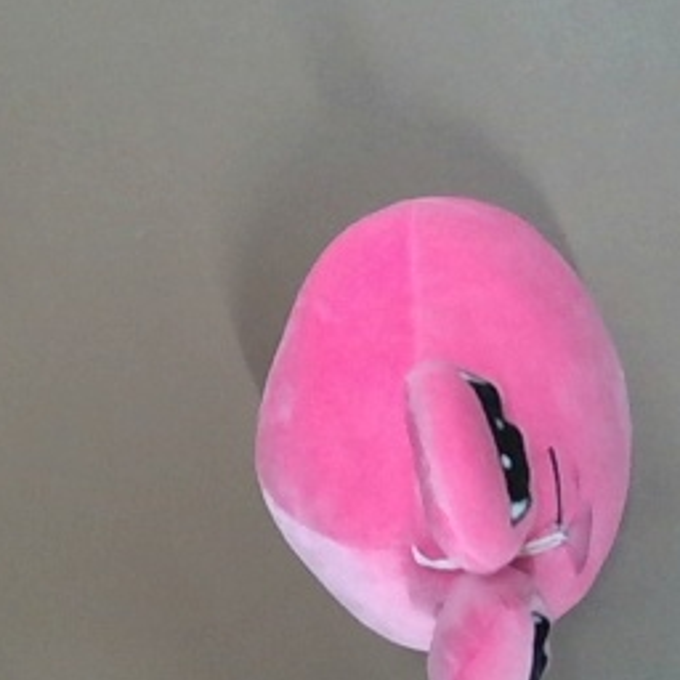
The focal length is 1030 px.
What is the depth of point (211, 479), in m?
0.518
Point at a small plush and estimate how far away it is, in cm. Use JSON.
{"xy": [444, 413], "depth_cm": 30.6}
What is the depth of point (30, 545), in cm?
55.5
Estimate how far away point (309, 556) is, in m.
0.399
